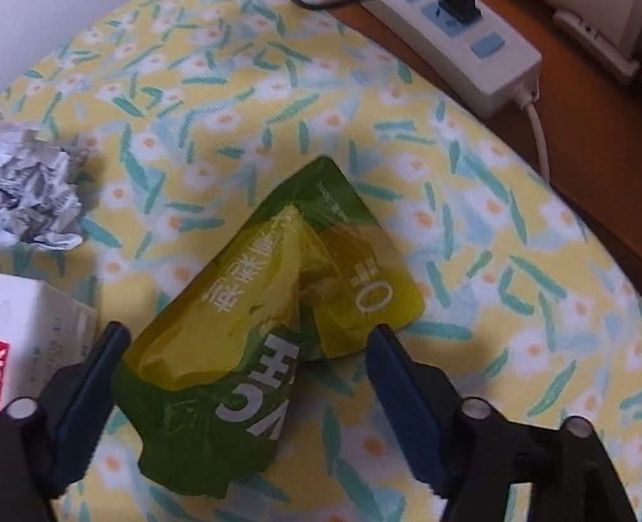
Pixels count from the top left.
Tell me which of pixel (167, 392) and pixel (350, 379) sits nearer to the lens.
That's pixel (167, 392).
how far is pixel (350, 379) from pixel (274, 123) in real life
Approximately 11.4 centimetres.
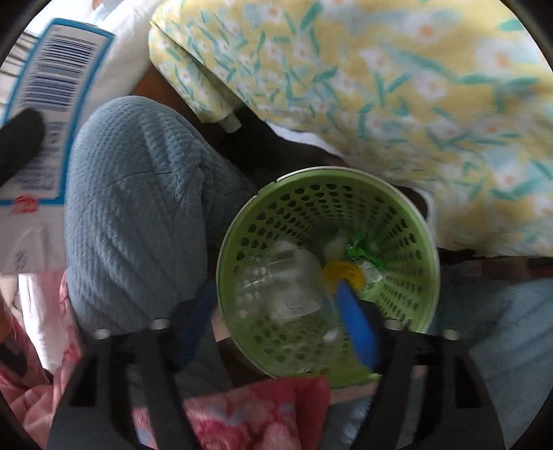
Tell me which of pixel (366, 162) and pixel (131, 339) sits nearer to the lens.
That's pixel (131, 339).
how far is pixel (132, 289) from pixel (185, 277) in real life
Approximately 5.9 centimetres.
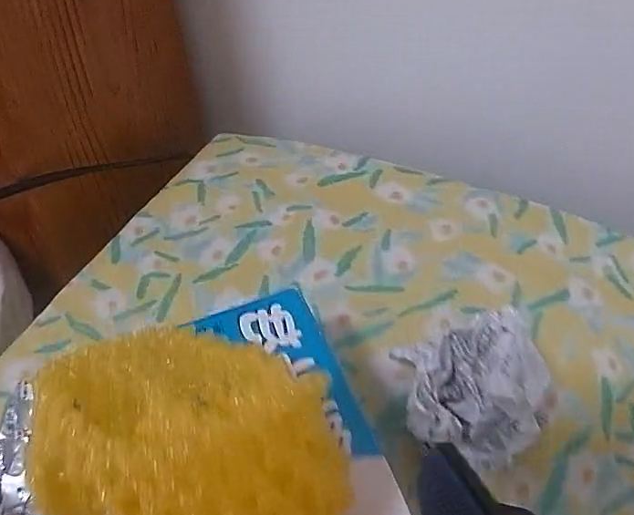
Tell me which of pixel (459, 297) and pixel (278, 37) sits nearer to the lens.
That's pixel (459, 297).
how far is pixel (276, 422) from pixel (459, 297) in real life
Approximately 17.3 centimetres.
